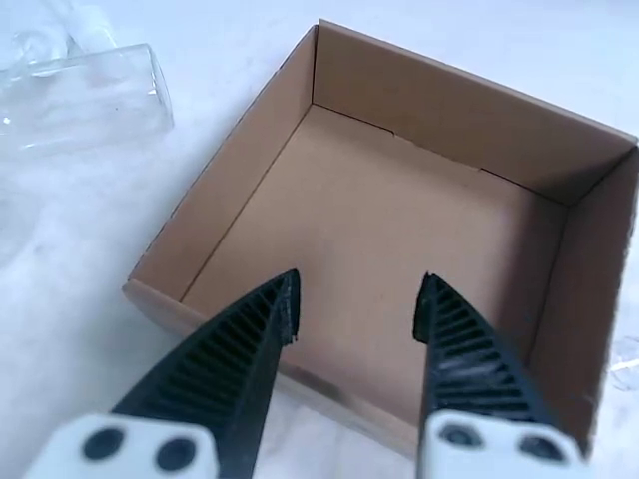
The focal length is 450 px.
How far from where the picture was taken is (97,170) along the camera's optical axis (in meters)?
0.243

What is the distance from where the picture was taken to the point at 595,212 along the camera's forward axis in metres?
0.213

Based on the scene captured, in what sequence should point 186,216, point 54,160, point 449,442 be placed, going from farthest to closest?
point 54,160
point 186,216
point 449,442

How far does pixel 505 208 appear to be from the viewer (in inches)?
9.72

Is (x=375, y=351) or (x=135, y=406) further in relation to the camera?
(x=375, y=351)

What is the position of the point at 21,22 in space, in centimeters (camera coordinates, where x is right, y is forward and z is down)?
(-20.3, 29.4, -14.4)

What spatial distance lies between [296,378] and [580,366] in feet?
0.343

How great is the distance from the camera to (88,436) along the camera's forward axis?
0.072m

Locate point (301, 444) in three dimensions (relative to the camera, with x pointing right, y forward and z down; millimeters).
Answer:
(-11, 187, 85)

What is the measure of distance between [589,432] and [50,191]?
10.23 inches

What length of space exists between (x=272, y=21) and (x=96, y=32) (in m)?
0.115

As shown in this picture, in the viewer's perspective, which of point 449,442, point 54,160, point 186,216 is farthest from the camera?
point 54,160

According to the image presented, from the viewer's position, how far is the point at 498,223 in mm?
242

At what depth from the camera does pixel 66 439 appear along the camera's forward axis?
0.071 meters

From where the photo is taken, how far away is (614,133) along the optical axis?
0.649 ft

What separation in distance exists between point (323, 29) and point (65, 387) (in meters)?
0.199

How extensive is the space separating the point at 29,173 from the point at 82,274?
71 millimetres

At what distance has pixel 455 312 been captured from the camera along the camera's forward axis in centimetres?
11.5

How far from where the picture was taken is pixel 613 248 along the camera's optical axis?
181 mm

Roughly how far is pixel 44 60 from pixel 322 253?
0.708 ft

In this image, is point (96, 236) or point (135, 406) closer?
point (135, 406)

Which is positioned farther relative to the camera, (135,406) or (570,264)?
(570,264)

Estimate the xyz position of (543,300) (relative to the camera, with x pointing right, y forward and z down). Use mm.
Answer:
(106, 222, 30)
